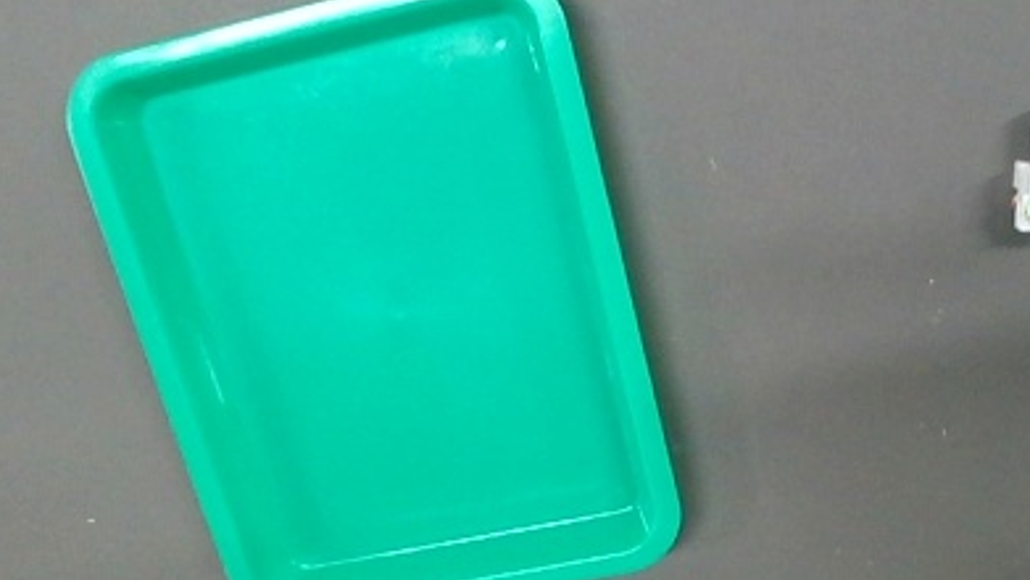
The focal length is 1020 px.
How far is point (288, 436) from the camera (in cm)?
58.6
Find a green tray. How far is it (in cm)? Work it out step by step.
Pixel: (349, 199)
Edge pixels: (152, 365), (618, 252)
Apparent size = sqrt((618 - 152)**2 + (365 - 252)**2) = 480 px
Actual size ~ 26.1 cm
Depth = focal length * actual size / apparent size = 1020 * 26.1 / 480 = 55.5 cm
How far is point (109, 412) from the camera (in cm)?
59.0
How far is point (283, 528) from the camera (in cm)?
59.7
